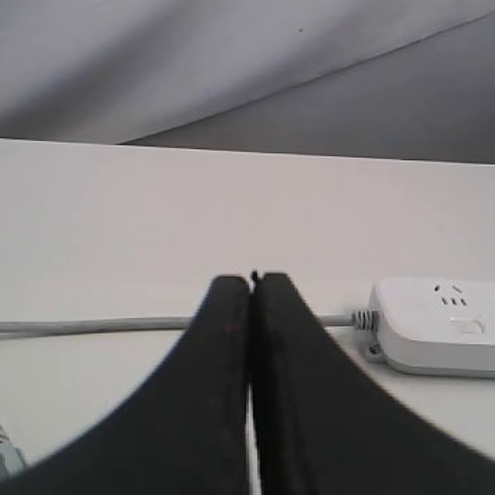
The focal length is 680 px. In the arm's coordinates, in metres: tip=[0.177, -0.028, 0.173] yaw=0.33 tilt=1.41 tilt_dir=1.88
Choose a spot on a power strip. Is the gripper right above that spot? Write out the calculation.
Power strip: at (447, 328)
Where the gripper would land: below the picture
Error right in the picture ≈ 0.145 m
Error up in the picture ≈ 0.226 m
Picture right, in the arm's axes = (cos(yaw), sin(yaw)) = (cos(0.33), sin(0.33)) = (0.946, 0.324)
Picture up, in the arm's axes = (-sin(yaw), cos(yaw)) = (-0.324, 0.946)
Move = error right · picture right + error up · picture up = 0.145 · (0.946, 0.324) + 0.226 · (-0.324, 0.946) = (0.064, 0.261) m
Target = tip + move = (0.177, -0.028) + (0.064, 0.261) = (0.241, 0.233) m
Distance to move = √(0.064² + 0.261²) = 0.269 m
Lined up (within 0.02 m)? 0.269 ≥ 0.02, so no
